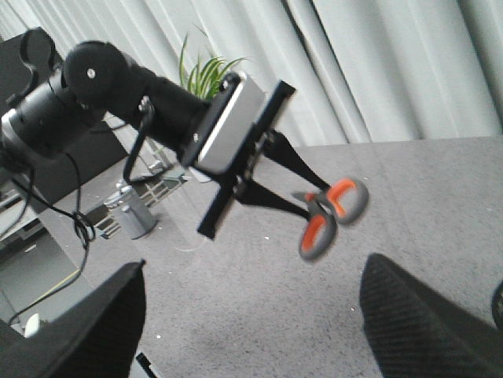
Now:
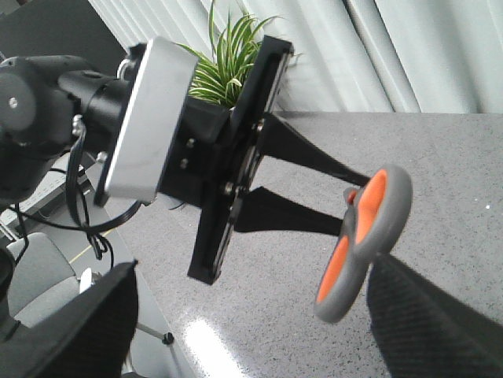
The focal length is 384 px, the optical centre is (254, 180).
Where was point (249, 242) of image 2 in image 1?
[218, 258]
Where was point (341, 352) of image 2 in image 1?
[312, 335]
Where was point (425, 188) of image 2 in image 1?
[380, 198]
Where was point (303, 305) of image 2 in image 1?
[274, 302]
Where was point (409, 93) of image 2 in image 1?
[362, 126]
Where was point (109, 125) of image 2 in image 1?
moved
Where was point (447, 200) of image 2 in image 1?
[400, 205]
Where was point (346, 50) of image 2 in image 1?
[307, 88]
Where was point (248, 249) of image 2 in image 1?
[217, 263]
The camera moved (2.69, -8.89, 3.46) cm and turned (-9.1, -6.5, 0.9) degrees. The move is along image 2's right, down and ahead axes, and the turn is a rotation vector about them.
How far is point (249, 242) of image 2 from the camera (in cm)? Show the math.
Same point in image 1: (218, 258)
Lens distortion: small
Corrected for the turn = (218, 258) rotated by (9.1, 6.5, -0.9) degrees = (263, 196)
Shift in y = 196 - 242 = -46 px
Pixels from centre = 196 - 180 = 16 px
Depth = (focal length * move down - pixels from centre * move ahead) / shift = (384 * (-8.89) - 16 * 3.46) / (-46) = (-3413.76 - 55.36) / (-46) = -3469.12 / (-46) = 75.4 cm
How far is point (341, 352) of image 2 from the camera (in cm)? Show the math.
Same point in image 1: (312, 335)
Lens distortion: small
Corrected for the turn = (312, 335) rotated by (9.1, 6.5, -0.9) degrees = (355, 269)
Shift in y = 269 - 352 = -83 px
Pixels from centre = 269 - 180 = 89 px
Depth = (focal length * move down - pixels from centre * move ahead) / shift = (384 * (-8.89) - 89 * 3.46) / (-83) = (-3413.76 - 307.94) / (-83) = -3721.7 / (-83) = 44.8 cm
